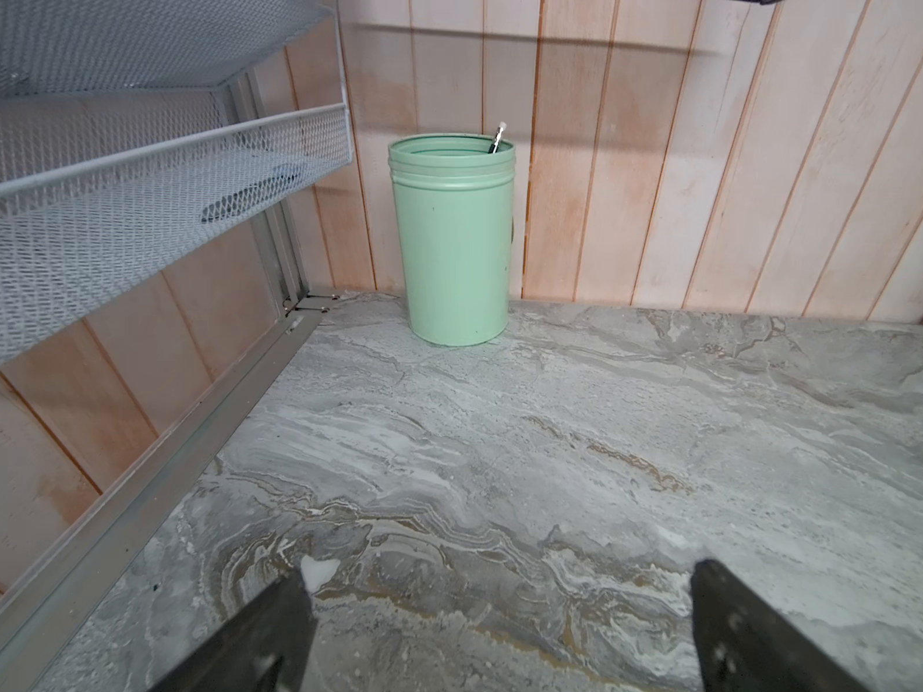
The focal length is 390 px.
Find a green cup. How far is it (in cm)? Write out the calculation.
Location: (452, 241)
Edges: (399, 239), (512, 239)
Size in pixels = 512 − 399 = 113 px
True size ≈ 9.9 cm
Distance from the camera = focal length × true size ÷ size in pixels = 390 × 9.9 ÷ 113 = 34.2 cm
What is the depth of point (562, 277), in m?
0.459
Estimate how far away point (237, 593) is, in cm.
20.1
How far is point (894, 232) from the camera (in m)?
0.417
